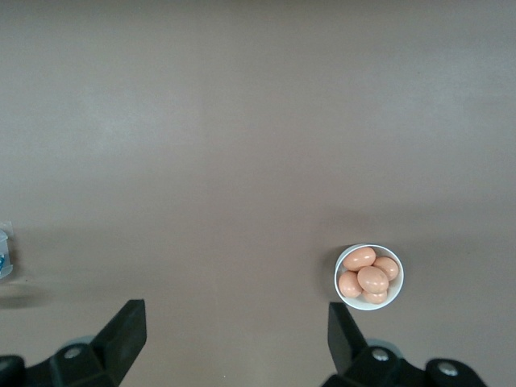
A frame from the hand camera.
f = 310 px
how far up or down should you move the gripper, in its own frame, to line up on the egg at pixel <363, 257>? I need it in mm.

down: 91 millimeters

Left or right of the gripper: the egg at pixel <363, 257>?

right

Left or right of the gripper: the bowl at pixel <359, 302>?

right

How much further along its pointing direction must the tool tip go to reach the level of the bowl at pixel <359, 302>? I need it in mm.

about 358 millimeters

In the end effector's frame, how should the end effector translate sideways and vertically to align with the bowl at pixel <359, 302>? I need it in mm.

right: 187 millimeters; down: 171 millimeters

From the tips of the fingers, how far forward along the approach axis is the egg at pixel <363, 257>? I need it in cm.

about 36.2 centimeters

